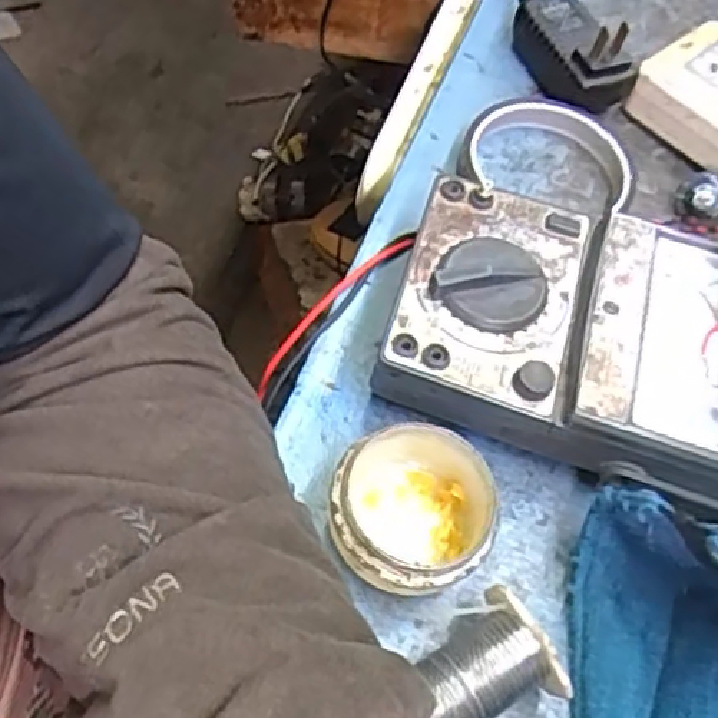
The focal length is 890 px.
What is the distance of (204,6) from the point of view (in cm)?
174.5

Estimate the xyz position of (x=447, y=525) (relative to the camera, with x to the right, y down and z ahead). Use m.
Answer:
(0.035, 0.067, 0.362)

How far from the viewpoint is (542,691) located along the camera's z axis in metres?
0.342

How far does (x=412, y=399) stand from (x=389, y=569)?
77 millimetres

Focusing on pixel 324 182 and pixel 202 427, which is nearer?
pixel 202 427

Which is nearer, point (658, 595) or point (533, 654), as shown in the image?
point (533, 654)

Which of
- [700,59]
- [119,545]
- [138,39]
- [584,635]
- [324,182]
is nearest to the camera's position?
[119,545]

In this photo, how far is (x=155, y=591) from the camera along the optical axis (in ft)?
0.866

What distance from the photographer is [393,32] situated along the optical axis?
77.2 centimetres

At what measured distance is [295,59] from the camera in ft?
5.327

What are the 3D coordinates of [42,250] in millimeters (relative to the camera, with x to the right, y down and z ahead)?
(-103, -35, 285)

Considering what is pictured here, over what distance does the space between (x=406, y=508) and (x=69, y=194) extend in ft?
0.587

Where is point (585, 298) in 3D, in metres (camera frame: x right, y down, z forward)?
(0.096, -0.026, 0.388)

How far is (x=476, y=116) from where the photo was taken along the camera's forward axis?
1.586ft

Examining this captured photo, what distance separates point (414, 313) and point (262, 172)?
43.60 inches

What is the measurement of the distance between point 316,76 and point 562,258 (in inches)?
52.26

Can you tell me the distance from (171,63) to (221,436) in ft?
4.803

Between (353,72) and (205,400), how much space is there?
1.389 meters

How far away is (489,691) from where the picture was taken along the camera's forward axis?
0.314m

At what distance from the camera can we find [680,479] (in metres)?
0.359

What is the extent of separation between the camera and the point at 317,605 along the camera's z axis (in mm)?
273

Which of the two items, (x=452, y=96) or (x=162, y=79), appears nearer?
(x=452, y=96)

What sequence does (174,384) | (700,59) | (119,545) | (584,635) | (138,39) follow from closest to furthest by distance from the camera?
1. (119,545)
2. (174,384)
3. (584,635)
4. (700,59)
5. (138,39)
